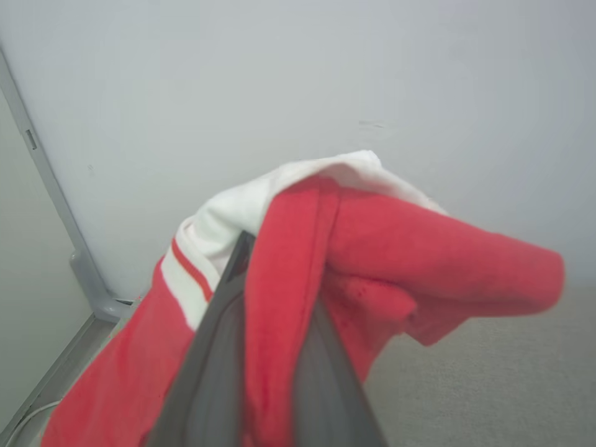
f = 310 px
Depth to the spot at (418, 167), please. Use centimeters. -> 48.3 centimeters
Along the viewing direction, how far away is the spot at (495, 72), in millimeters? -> 402 millimeters
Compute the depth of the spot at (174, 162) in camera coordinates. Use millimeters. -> 561 millimeters
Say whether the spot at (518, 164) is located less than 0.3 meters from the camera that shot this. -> no
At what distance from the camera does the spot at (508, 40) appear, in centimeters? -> 38.1 centimeters
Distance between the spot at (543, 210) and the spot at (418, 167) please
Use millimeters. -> 204 millimeters
